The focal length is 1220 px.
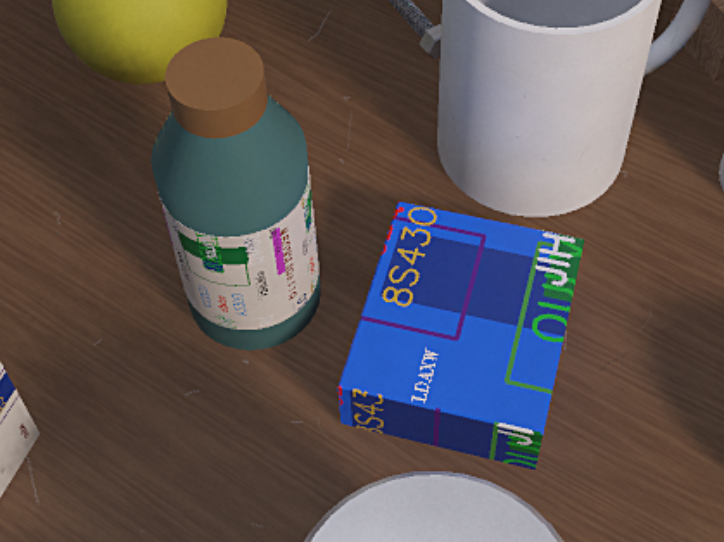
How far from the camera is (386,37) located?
547mm

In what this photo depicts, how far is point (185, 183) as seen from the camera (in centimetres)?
38.5

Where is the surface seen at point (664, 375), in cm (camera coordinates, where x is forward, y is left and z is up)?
(44.9, -11.1, -3.8)

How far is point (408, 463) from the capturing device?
43.2 cm

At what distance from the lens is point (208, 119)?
365mm

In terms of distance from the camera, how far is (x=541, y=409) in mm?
410

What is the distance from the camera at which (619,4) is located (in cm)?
47.1

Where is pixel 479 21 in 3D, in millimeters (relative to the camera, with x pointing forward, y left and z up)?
(415, -40, 85)

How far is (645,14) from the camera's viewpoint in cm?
41.4

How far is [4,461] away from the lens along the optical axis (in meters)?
0.422

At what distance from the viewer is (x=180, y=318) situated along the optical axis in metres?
0.468

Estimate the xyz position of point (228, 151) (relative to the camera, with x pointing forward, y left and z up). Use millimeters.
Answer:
(377, 41, 37)
